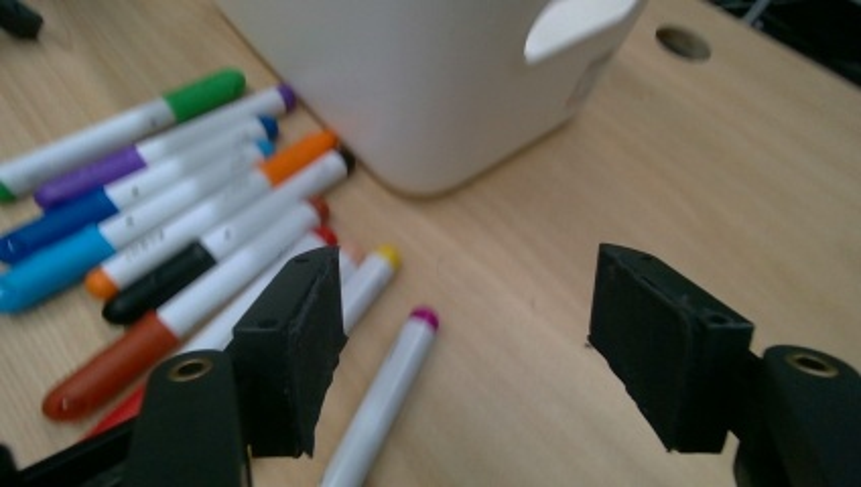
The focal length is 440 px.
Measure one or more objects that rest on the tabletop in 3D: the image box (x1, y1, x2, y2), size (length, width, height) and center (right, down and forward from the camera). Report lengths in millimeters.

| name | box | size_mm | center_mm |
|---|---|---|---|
| marker pen | [35, 85, 294, 207] | [132, 14, 16] | [-130, -51, 231] |

